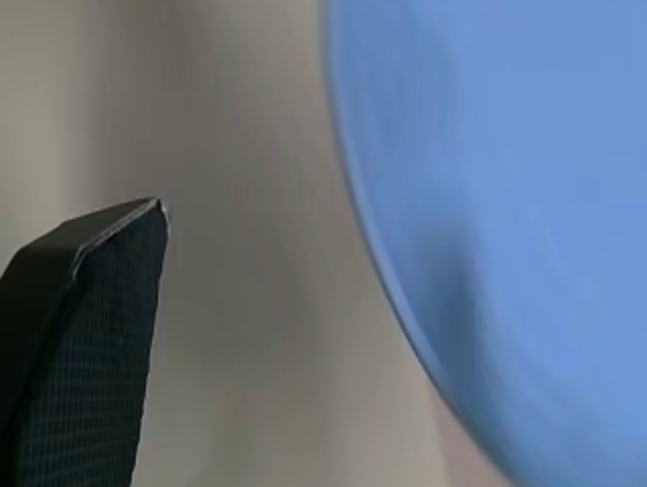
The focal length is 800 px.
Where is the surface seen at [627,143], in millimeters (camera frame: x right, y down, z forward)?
(60, -20, 156)

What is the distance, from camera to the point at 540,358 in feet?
0.463

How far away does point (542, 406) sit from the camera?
0.139 m

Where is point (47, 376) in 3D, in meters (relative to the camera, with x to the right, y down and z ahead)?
(-0.022, 0.011, 0.067)

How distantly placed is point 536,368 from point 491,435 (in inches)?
0.61

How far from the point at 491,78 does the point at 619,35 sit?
33mm

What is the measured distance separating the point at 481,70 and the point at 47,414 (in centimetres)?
10.4

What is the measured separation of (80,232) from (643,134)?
117mm

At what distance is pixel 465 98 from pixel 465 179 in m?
0.015

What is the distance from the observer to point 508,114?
0.481 feet

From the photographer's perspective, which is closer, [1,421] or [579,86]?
[1,421]

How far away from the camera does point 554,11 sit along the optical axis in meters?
0.152

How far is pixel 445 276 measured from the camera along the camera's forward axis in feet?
0.442

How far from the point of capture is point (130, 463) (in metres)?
0.090

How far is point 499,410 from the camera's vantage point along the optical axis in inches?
5.28

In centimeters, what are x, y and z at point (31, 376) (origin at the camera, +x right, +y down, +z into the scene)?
(-2.3, 1.1, 6.5)

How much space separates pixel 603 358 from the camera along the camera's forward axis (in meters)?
0.146

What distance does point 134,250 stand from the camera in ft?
0.298

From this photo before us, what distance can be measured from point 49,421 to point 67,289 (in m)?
0.012
